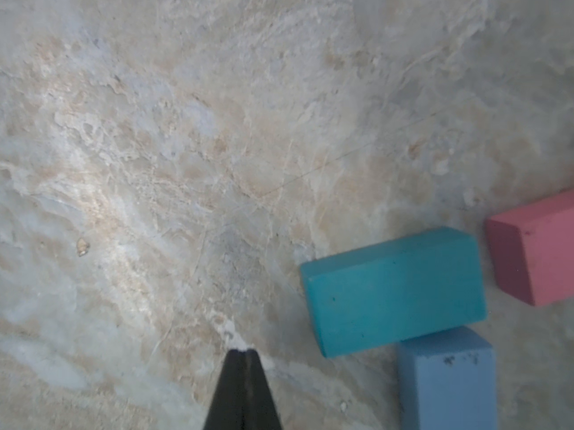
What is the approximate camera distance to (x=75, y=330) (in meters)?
0.113

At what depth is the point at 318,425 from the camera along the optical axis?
0.136 m

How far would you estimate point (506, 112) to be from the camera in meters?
0.125

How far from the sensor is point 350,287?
112 millimetres

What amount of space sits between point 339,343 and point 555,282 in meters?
0.079

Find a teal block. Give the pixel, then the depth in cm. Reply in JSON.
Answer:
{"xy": [391, 290], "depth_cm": 11.4}

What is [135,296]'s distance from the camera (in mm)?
115

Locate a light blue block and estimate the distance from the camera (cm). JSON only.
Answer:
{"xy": [447, 395], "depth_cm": 12.3}

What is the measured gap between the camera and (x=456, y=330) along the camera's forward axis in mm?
131

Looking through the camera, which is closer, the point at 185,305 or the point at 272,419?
the point at 272,419

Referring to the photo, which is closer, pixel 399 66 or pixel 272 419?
pixel 272 419

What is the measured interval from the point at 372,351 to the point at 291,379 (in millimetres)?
36

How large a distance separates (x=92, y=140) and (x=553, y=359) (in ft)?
0.676

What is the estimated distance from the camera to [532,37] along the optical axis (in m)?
0.121

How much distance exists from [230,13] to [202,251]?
8.4 cm

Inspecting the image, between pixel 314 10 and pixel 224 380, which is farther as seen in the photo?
pixel 314 10

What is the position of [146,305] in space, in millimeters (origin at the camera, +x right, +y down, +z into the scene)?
(-57, 34, 116)

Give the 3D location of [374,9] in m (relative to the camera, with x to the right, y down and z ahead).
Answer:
(0.031, -0.070, 0.110)

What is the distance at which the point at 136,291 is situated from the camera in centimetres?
11.4
